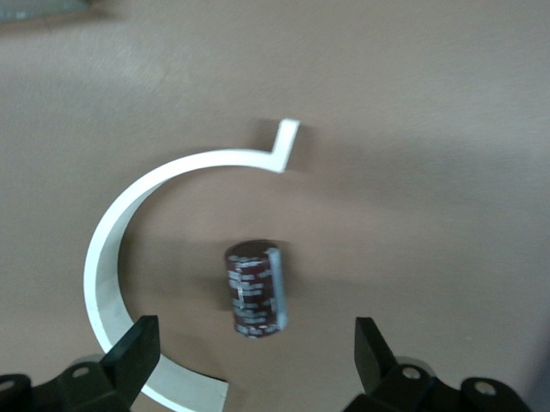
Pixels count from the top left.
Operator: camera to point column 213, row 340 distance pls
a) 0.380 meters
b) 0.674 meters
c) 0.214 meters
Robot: c
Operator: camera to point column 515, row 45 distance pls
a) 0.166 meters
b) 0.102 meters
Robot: a
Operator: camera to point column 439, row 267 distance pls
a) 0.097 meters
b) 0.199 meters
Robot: b
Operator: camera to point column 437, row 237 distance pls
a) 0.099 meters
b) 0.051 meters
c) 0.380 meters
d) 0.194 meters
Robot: d
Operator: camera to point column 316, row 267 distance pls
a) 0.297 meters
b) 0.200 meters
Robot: b
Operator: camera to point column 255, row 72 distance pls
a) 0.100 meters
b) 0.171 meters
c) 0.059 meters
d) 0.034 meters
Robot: b
